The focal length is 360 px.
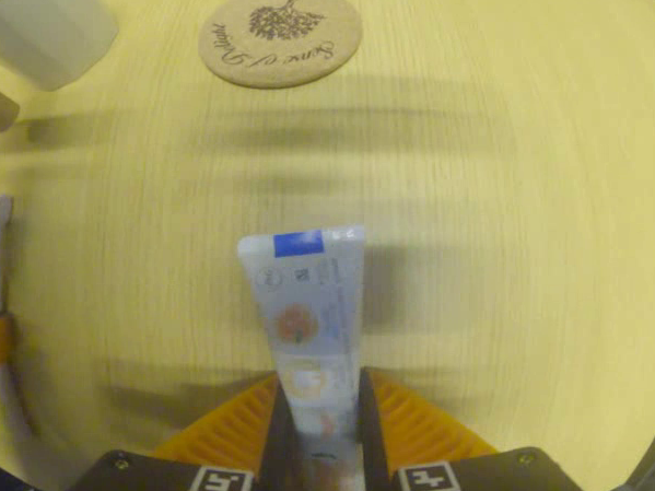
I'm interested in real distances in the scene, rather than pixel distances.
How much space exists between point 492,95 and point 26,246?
0.274 meters

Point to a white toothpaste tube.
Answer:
(312,343)

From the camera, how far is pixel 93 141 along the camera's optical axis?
15.0 centimetres

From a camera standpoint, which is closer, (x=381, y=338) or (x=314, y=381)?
(x=314, y=381)

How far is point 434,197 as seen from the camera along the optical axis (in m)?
0.149

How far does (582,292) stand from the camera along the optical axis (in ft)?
0.474

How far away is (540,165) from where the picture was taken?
151 mm

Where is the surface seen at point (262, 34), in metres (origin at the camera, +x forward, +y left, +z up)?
(0.156, 0.035, 0.129)

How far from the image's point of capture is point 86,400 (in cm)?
13.6

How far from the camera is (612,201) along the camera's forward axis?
14.9 cm

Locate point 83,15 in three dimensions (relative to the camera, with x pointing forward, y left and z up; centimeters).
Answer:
(11.9, 13.9, 14.6)

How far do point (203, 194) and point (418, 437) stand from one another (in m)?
0.138

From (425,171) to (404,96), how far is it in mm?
45

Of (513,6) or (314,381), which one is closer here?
(314,381)

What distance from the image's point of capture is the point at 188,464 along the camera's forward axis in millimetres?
69

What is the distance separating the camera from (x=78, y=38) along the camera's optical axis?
12.8cm

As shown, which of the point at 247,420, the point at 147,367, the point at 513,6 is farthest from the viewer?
the point at 513,6

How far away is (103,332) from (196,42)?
0.184 m
